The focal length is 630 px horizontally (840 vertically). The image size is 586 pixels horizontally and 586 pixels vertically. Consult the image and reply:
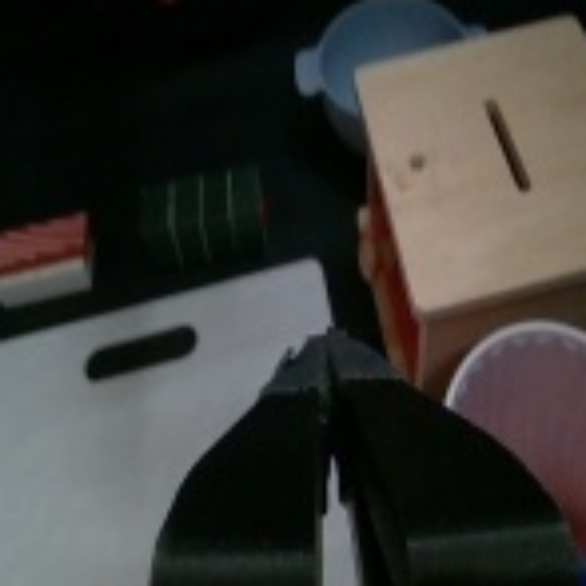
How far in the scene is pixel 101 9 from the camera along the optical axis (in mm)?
611

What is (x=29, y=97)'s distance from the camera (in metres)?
0.592

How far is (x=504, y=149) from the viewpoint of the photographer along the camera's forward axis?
372mm

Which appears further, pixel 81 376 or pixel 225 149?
pixel 225 149

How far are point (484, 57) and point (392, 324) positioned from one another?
0.464 feet

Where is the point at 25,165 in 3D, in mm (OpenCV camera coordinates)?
(-233, -83, 545)

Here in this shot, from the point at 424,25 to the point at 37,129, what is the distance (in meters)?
0.349

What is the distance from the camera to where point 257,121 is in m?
0.544

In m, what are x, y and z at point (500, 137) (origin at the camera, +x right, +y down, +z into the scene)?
(0.125, -0.070, 0.375)

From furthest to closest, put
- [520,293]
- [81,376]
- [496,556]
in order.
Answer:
1. [81,376]
2. [520,293]
3. [496,556]

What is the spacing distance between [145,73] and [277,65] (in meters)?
0.125

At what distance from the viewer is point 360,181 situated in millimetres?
499

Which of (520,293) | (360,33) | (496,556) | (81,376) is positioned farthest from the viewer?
(360,33)

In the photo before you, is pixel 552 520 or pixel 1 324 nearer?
pixel 552 520

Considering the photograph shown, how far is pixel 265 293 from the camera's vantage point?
45.2 cm

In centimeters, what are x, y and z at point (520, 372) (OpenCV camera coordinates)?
(11.5, 3.0, 31.6)

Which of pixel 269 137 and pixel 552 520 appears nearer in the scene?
pixel 552 520

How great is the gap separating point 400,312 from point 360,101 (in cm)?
10.1

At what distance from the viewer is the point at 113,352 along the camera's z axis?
439 mm

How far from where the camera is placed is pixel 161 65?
1.957 feet

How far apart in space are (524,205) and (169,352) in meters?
0.241

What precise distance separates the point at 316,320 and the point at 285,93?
0.634 feet

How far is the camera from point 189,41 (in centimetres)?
58.3
